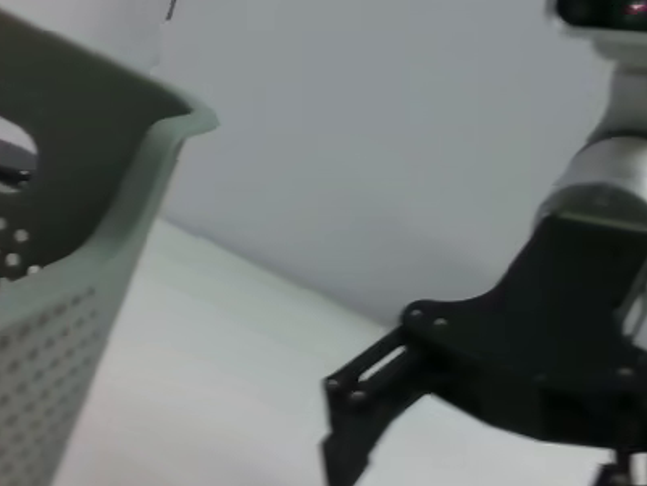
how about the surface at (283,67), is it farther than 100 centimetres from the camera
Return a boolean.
False
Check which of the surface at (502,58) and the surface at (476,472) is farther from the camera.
The surface at (502,58)
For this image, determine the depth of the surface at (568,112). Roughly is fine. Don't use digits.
Seventy-seven centimetres
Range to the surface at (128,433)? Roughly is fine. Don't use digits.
Fifty centimetres
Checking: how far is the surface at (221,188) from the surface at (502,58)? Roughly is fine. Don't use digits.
Twenty-six centimetres
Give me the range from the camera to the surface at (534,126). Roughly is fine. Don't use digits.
Seventy-eight centimetres
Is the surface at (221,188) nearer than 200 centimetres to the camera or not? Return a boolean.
True
